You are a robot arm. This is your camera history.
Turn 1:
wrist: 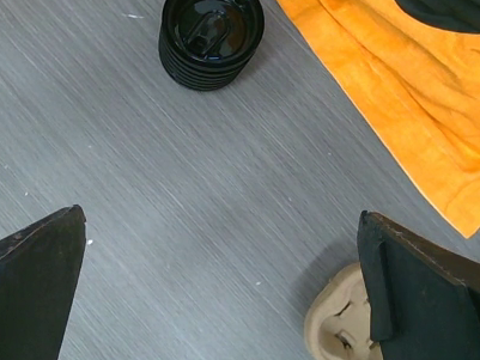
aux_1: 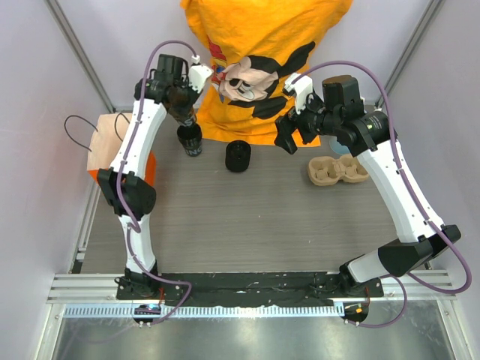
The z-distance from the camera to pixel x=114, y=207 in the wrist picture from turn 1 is forty-seven centimetres.
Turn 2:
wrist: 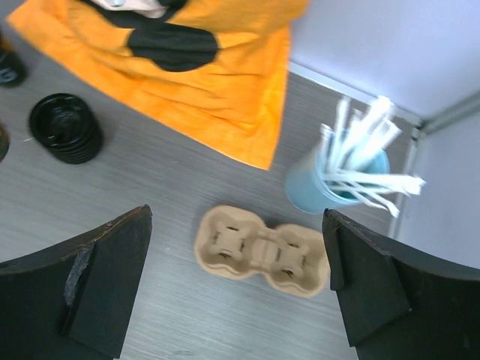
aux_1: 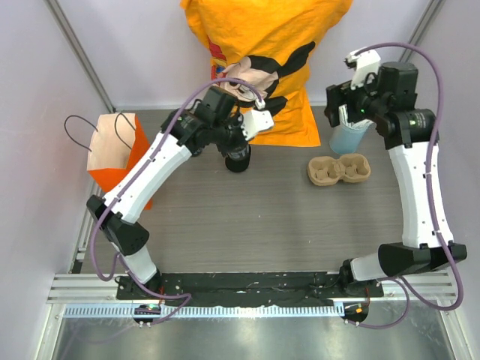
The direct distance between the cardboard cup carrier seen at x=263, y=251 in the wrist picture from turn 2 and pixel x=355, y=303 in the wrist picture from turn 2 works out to thirty-five centimetres.
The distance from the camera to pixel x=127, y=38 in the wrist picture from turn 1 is forty-nine centimetres.
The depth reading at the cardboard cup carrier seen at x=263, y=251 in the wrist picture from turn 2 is forty-five centimetres.
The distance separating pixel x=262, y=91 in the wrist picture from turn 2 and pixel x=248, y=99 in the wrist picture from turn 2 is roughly four centimetres.
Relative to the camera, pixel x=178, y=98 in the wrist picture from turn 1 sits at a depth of forty-nine centimetres.
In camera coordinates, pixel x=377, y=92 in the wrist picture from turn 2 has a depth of sixty-two centimetres.
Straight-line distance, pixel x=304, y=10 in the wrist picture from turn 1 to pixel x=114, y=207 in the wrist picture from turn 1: twenty-nine centimetres.
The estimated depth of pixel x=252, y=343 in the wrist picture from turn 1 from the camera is forty-seven centimetres.
